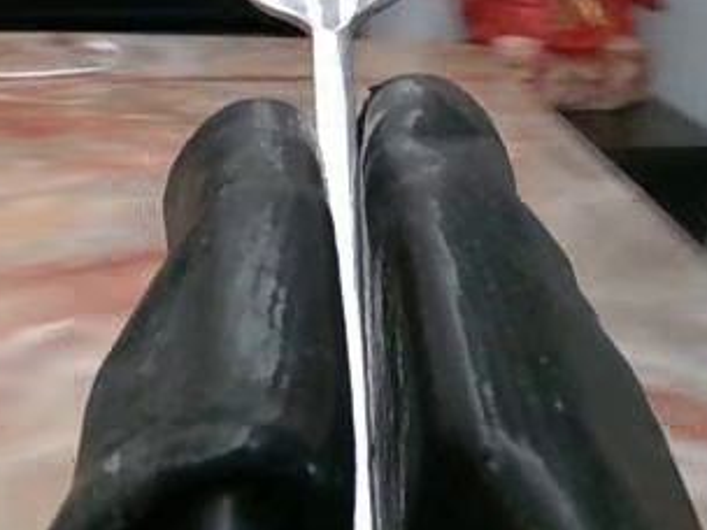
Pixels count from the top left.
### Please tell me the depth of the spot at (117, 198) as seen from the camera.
That's 48.8 cm.

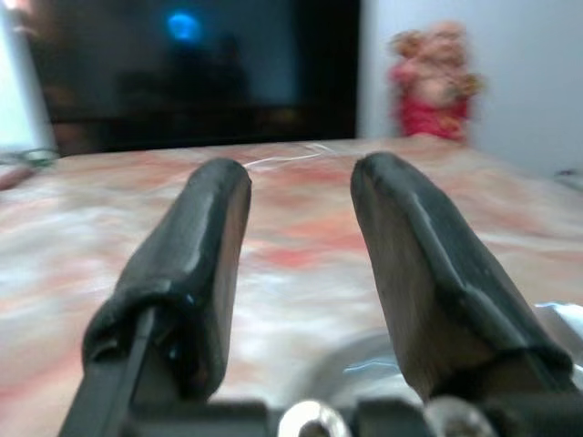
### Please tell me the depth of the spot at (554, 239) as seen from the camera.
That's 36.8 cm.

